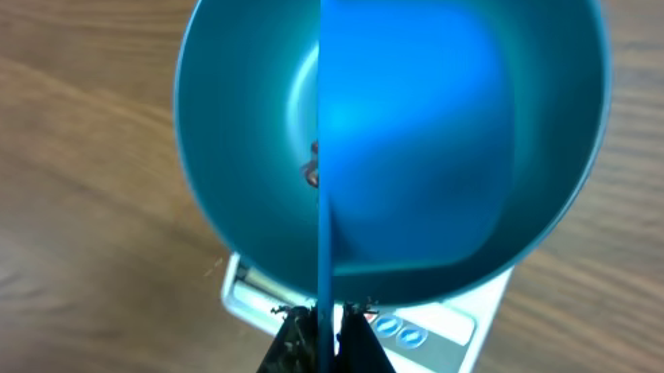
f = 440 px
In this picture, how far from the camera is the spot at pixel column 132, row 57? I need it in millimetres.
324
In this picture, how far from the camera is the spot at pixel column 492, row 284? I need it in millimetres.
222
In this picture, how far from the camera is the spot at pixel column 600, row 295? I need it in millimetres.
225
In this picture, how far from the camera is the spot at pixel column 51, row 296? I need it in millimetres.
344
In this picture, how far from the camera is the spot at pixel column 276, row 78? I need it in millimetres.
232
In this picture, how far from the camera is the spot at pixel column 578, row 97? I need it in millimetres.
152
